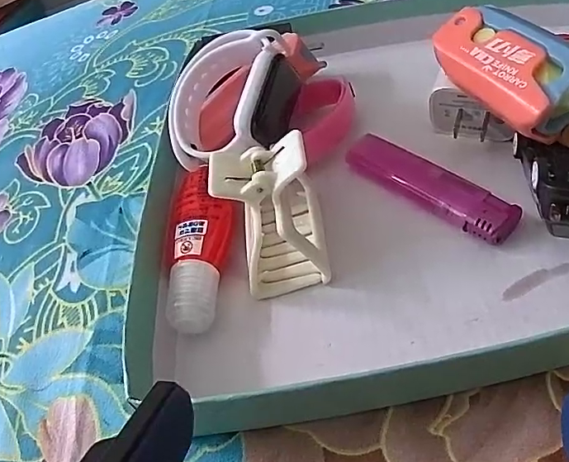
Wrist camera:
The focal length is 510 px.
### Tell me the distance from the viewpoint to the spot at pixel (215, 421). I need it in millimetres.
Approximately 152 mm

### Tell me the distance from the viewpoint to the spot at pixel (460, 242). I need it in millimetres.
Approximately 188 mm

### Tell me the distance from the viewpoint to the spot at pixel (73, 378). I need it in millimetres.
Approximately 190 mm

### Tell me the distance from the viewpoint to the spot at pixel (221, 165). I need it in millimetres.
Approximately 181 mm

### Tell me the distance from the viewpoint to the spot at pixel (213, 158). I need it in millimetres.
Approximately 182 mm

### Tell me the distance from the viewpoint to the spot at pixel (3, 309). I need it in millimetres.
Approximately 227 mm

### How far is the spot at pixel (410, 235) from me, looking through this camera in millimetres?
Approximately 196 mm

